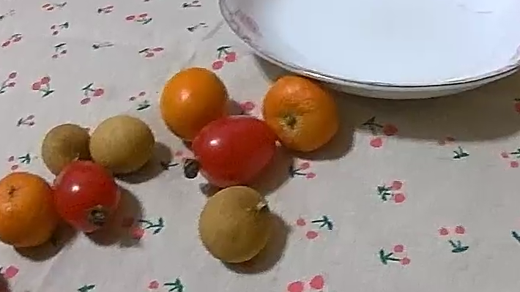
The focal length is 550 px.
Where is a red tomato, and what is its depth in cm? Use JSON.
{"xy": [85, 189], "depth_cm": 21.9}
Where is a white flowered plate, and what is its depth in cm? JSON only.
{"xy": [370, 4], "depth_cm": 30.3}
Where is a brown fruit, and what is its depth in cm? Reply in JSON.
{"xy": [121, 143], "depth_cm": 24.0}
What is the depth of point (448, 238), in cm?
21.1
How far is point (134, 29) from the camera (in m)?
0.324
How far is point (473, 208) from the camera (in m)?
0.218
